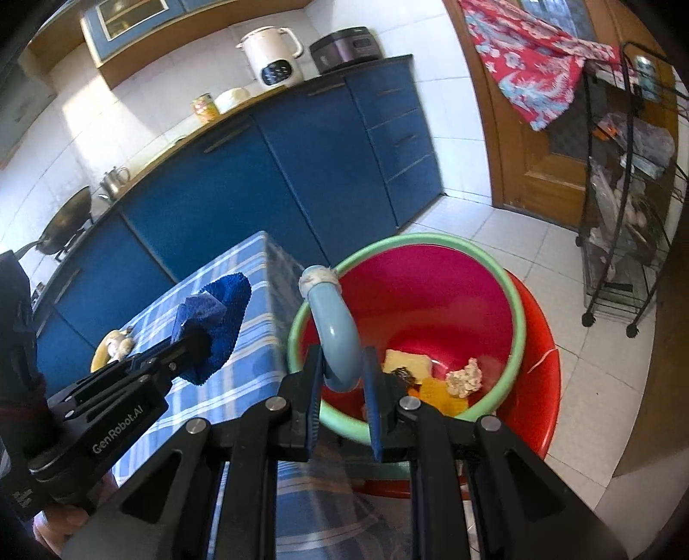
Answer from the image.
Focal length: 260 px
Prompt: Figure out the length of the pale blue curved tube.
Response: 5.8 centimetres.

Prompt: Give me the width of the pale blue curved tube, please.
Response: 1.8 centimetres.

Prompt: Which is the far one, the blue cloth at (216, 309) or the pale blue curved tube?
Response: The blue cloth.

